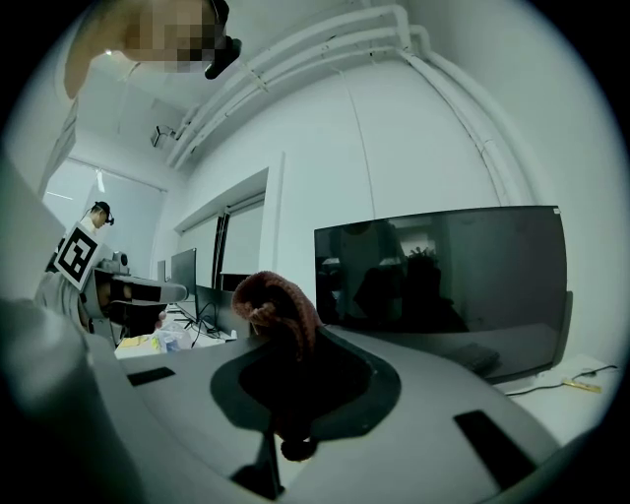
Determine whether the point at (x=397, y=317) is positioned farther from the camera than the point at (x=228, y=214). Reply YES or NO.
NO
What's the length of the vector from the point at (x=397, y=317) to the point at (x=228, y=214)? Give it in centimeters.
154.4
How far back from the lens is the point at (x=300, y=264)? Give it in centimeters.
66.2
What's the distance between the point at (x=442, y=257) and the point at (x=300, y=264)? Give it in centimeters.
52.8
distance from camera to the point at (x=239, y=235)? Give it in centimeters.
119.2
Camera-to-point at (x=249, y=135) range? Give it in centimeters.
115.2
Pick the farther one: the point at (x=205, y=300) or the point at (x=442, y=257).
point at (x=205, y=300)
